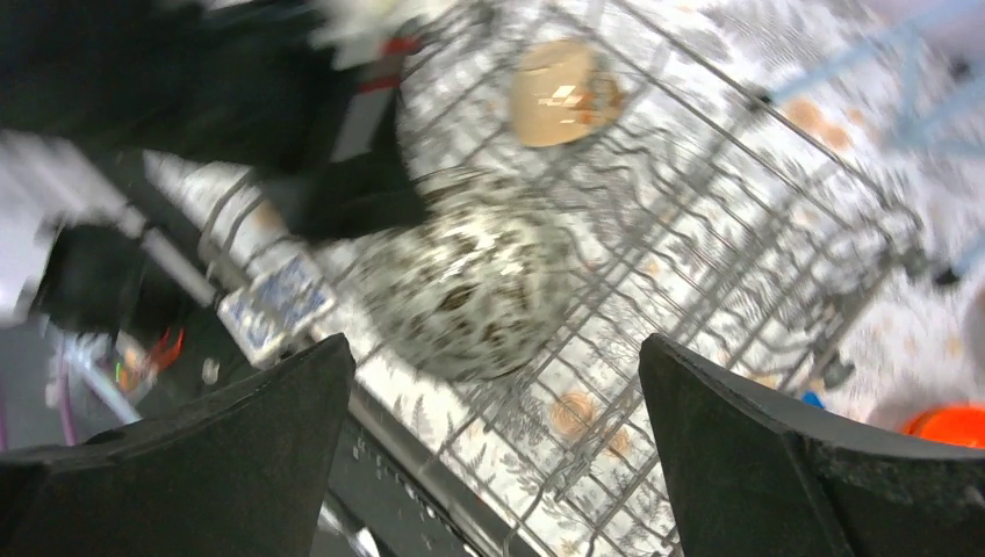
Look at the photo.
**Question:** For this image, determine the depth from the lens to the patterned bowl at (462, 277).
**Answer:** 29.0 centimetres.

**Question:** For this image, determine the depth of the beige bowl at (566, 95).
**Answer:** 44.0 centimetres.

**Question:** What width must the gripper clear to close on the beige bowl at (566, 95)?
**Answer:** 9.3 centimetres, roughly.

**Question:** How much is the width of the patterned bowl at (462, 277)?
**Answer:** 10.6 centimetres

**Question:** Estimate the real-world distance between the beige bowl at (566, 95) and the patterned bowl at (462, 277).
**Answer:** My estimate is 23.5 centimetres.

